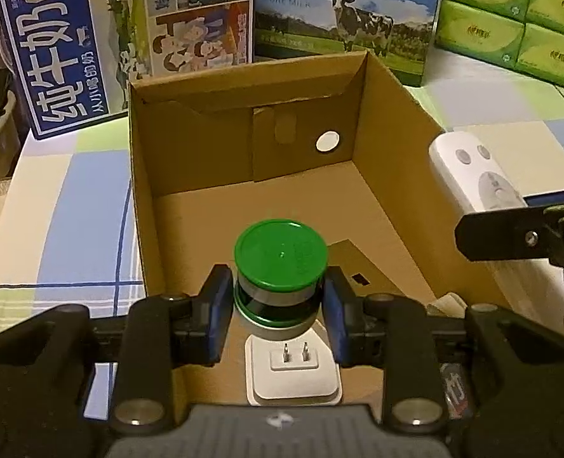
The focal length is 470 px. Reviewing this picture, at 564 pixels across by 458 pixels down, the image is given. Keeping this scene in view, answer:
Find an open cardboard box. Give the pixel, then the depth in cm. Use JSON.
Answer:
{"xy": [393, 102], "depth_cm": 37.1}

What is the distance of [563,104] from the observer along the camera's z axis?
56.9 centimetres

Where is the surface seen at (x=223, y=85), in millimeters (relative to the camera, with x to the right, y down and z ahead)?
(-47, -115, 368)

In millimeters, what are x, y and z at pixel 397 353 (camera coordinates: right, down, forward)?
(21, 23, 84)

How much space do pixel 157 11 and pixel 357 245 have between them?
30.9 centimetres

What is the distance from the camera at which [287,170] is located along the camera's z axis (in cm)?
45.9

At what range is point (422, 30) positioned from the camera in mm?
518

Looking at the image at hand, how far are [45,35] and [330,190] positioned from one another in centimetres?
32.4

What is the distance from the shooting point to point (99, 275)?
37.9 cm

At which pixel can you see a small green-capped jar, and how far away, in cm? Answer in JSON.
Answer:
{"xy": [280, 267], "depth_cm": 14.2}

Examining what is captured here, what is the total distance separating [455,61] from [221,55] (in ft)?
1.137

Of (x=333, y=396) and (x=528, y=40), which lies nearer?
(x=333, y=396)

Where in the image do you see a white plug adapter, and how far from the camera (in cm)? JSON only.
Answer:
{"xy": [295, 362], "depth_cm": 30.4}

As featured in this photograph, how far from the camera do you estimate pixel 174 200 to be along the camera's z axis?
43.7 centimetres

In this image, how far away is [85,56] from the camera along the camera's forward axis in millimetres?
439

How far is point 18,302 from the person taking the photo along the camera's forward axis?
355 mm

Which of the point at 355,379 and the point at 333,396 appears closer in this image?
the point at 333,396

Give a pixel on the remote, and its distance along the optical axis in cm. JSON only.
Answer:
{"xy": [482, 172], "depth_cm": 18.7}

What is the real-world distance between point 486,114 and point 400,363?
550 millimetres

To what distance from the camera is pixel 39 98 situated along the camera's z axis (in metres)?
0.448

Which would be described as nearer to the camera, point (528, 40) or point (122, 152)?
point (122, 152)
